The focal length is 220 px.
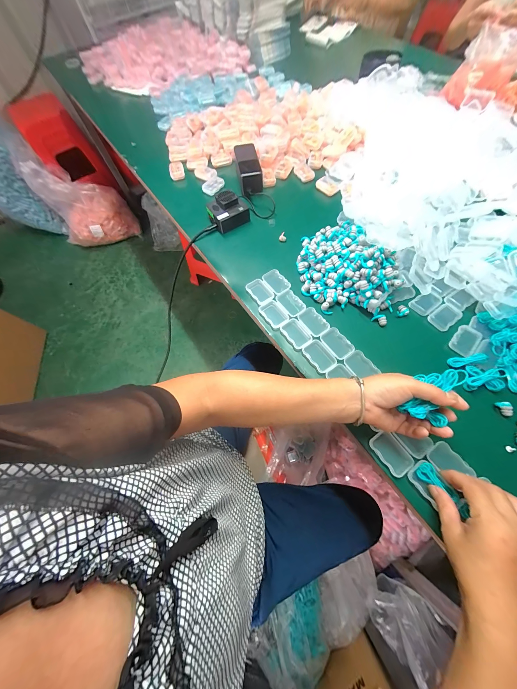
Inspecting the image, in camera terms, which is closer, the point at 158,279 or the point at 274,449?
the point at 274,449

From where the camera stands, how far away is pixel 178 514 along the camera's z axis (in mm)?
236

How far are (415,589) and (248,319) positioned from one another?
3.896 ft

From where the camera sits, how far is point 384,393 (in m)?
0.263

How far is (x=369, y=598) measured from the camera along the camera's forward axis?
2.332 ft

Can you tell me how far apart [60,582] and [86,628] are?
1.36 inches

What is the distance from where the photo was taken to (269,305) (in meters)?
0.427

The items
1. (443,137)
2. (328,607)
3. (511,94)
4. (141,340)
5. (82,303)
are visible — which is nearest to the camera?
(443,137)

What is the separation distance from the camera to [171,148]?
624mm

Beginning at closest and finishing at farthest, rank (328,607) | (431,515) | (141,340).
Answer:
1. (431,515)
2. (328,607)
3. (141,340)

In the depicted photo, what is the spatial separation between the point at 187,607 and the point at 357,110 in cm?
96.6

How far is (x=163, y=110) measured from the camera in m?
0.735

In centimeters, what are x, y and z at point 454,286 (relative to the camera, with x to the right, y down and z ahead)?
(36.0, -10.6, 40.6)

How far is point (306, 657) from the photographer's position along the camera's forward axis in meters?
0.661

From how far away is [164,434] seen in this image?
0.230 metres

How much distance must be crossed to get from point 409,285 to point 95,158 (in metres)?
2.279

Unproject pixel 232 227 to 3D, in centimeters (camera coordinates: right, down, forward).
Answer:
(-6.0, -27.1, 51.0)

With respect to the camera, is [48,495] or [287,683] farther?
[287,683]

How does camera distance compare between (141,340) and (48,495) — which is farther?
(141,340)

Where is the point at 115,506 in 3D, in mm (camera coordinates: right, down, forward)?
(-118, 134, 183)

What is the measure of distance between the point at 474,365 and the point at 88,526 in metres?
0.516

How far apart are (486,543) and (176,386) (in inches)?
14.03

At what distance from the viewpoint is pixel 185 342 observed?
1.212m
